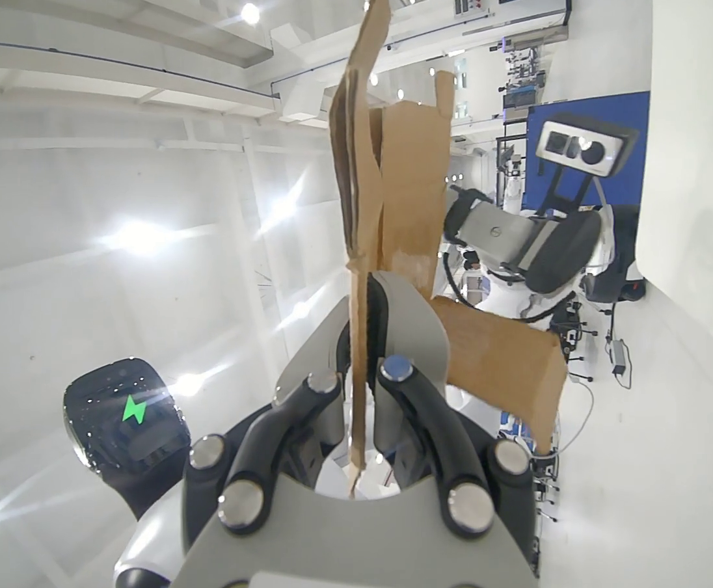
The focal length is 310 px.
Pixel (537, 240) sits 0.8 feet from the camera.
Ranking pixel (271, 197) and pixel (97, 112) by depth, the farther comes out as pixel (271, 197).
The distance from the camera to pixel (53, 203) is 11.5 feet.
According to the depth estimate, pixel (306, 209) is 20.1 feet from the camera.
